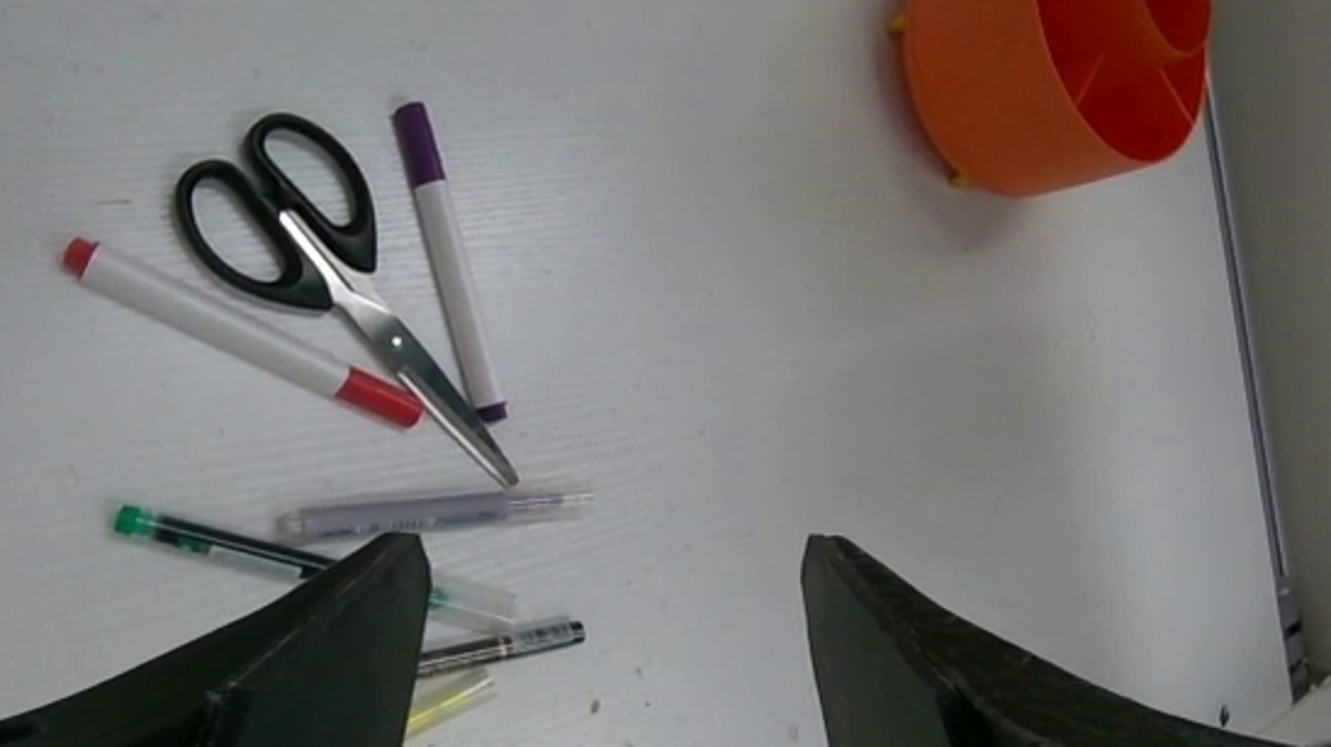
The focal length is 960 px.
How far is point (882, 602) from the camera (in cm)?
10.9
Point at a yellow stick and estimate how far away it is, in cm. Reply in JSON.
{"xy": [448, 701], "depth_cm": 35.5}
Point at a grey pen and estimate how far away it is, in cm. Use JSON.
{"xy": [429, 509], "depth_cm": 35.0}
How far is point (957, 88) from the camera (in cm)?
46.0
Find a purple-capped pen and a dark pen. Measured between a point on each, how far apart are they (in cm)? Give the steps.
Purple-capped pen: at (444, 254), depth ≈ 35.7 cm
Dark pen: at (502, 641), depth ≈ 36.6 cm
Gap across the image ≈ 14.8 cm
Depth gap = 36.6 − 35.7 = 0.9 cm
Straight-line distance = √(gap across the image² + depth gap²) = √(14.8² + 0.9²) = 14.8 cm
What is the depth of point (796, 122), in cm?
46.4
